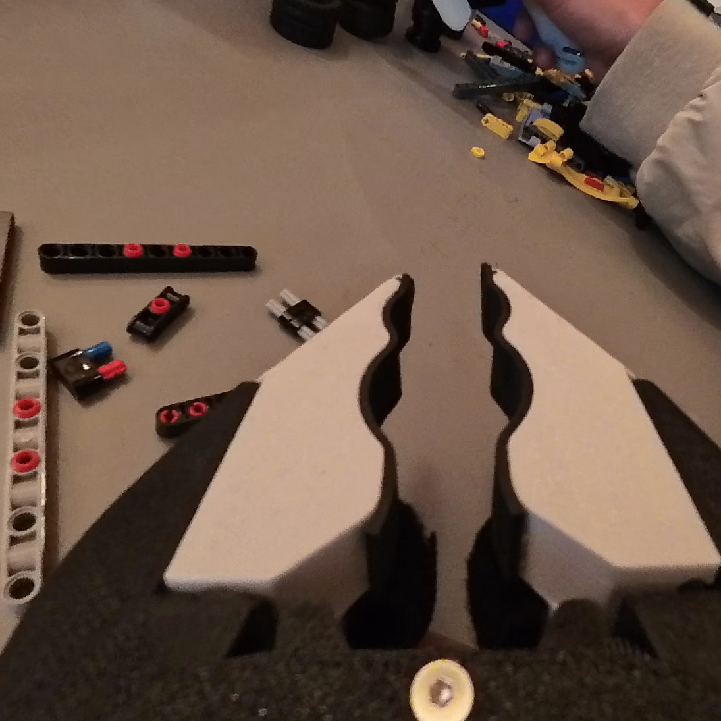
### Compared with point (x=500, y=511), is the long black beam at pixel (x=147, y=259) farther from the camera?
yes

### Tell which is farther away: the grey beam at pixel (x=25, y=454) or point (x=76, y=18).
That's point (x=76, y=18).

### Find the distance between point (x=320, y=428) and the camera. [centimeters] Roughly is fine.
Maybe 9 centimeters.

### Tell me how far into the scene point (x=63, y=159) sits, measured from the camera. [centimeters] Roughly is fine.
About 24 centimeters.

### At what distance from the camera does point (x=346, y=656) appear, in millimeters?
56 millimeters.

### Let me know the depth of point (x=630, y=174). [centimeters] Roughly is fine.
I'd say 38 centimeters.

